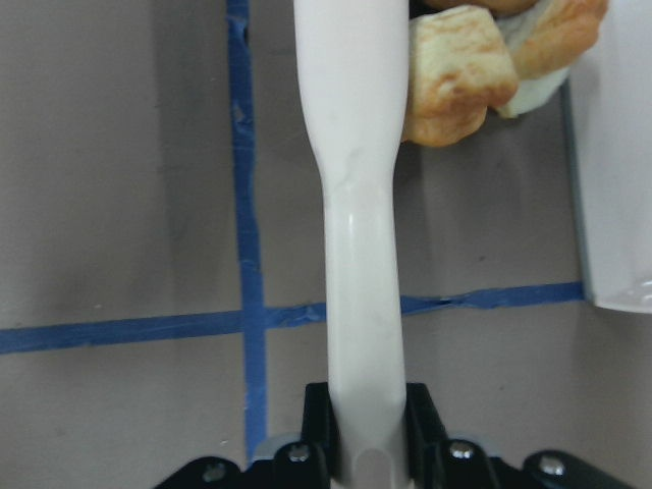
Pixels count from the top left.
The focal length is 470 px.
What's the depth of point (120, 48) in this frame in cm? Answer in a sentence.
Its depth is about 20.3 cm.
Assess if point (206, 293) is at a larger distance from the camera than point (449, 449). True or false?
true
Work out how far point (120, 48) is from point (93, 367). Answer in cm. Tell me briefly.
About 13.7 cm apart.
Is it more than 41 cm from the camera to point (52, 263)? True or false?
false
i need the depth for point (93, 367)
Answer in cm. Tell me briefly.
20.2 cm.
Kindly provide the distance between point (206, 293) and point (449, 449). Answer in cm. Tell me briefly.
Best guess: 13.1 cm.
